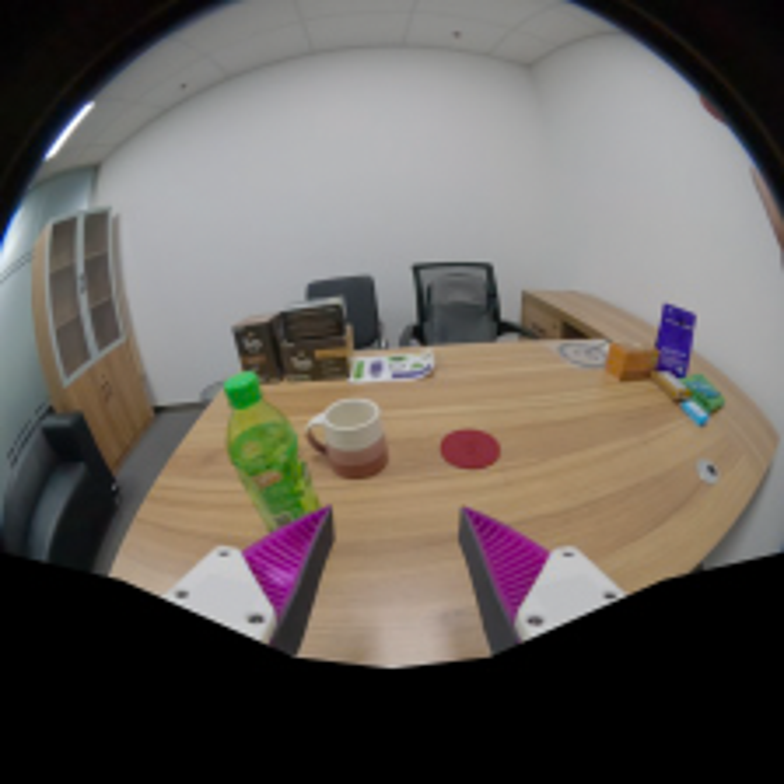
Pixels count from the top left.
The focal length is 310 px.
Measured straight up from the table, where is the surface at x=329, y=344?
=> approximately 8.4 cm
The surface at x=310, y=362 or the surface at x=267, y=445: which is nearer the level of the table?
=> the surface at x=310, y=362
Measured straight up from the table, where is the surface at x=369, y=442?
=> approximately 5.3 cm
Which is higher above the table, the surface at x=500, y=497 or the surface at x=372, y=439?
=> the surface at x=372, y=439
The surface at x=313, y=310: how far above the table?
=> approximately 15.8 cm
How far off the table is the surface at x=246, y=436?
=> approximately 16.1 cm
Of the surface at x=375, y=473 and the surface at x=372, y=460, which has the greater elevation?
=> the surface at x=372, y=460
